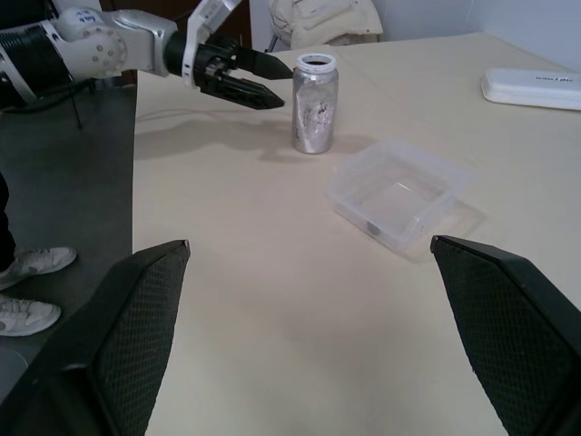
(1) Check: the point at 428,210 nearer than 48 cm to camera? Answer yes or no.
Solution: Yes
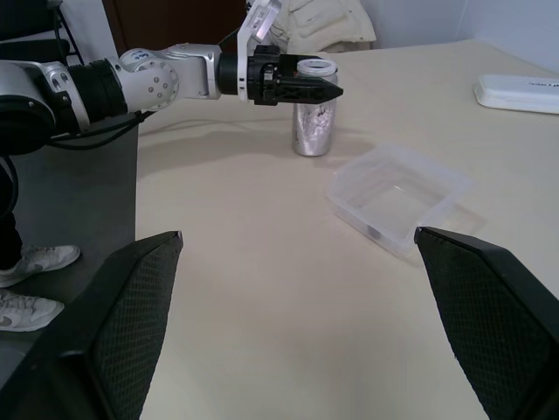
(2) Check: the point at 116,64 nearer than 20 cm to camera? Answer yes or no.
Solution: No
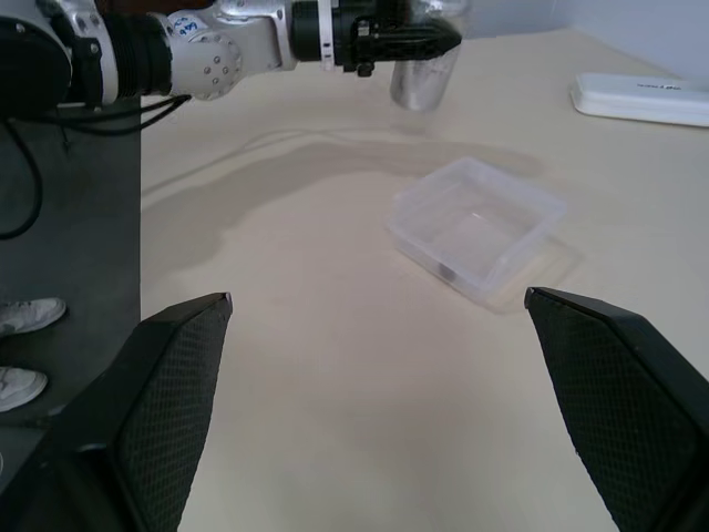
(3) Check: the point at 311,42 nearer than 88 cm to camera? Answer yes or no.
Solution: Yes
